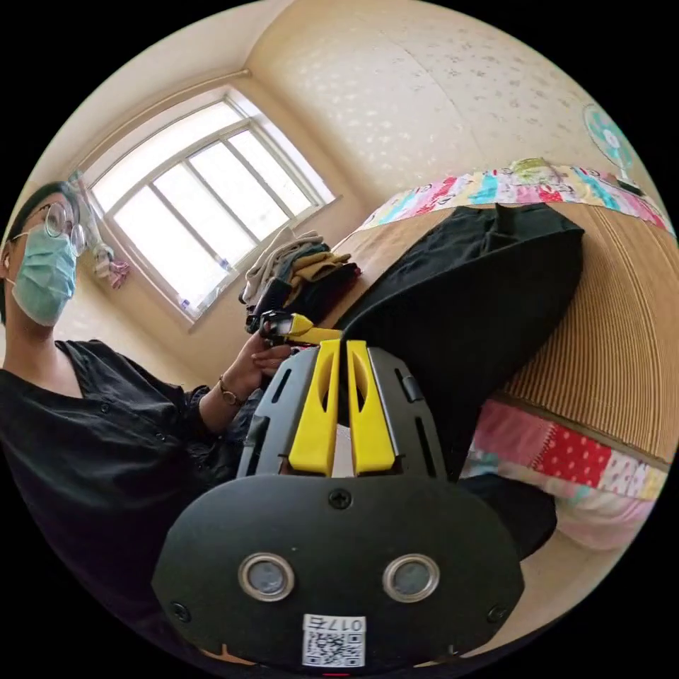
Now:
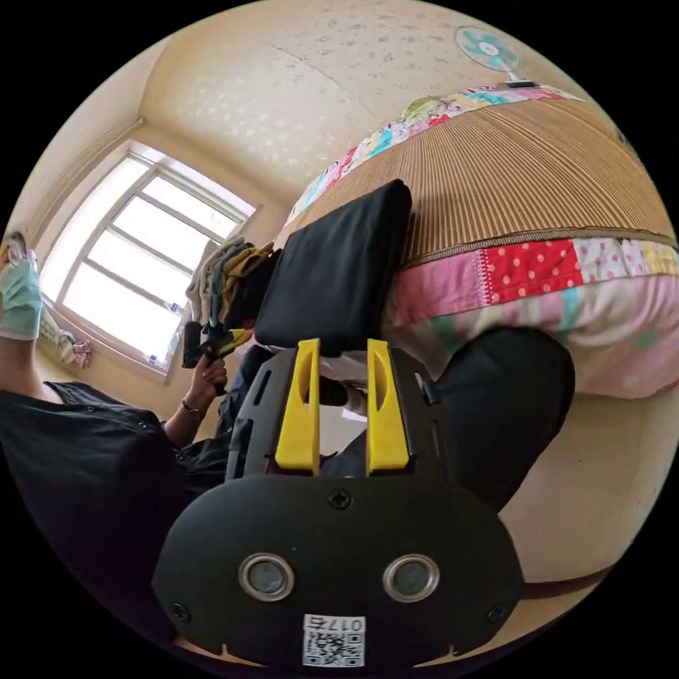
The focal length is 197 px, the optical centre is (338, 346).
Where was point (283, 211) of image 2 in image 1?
[362, 211]
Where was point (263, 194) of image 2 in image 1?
[347, 186]
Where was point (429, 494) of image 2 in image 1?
on the gripper
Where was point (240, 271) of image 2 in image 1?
[310, 275]
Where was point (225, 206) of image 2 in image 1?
[306, 185]
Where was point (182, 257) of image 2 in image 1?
[247, 217]
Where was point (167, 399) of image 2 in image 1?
[187, 348]
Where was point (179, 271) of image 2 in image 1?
[241, 230]
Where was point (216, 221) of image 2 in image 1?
[290, 192]
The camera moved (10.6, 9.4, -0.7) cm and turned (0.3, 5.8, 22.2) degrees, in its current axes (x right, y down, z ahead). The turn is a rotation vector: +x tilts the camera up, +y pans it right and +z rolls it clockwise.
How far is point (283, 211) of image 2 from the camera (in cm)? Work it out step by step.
Match in image 1: (362, 211)
Lens distortion: too large to triangulate
Depth by eye ≈ 188.4 cm
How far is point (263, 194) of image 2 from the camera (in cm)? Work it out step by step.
Match in image 1: (347, 186)
Lens distortion: too large to triangulate
Depth by eye ≈ 172.6 cm
